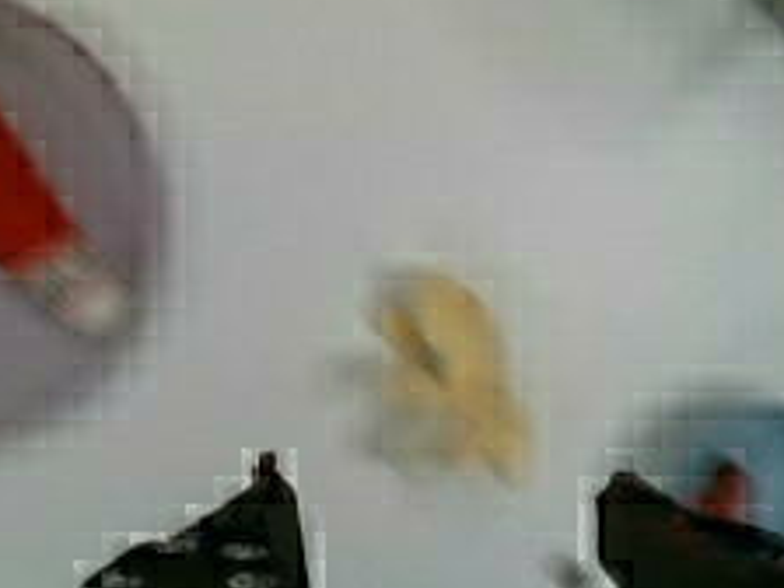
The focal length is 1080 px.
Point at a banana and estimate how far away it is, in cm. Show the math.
Location: (449, 376)
Edges: (410, 279), (472, 469)
Size in pixels = √((472 − 410)² + (469 − 279)²) = 200 px
Actual size ≈ 10.5 cm
Depth = focal length × actual size ÷ size in pixels = 1080 × 10.5 ÷ 200 = 56.7 cm
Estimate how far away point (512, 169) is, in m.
0.575
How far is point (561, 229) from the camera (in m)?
0.576
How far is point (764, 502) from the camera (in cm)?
57.2
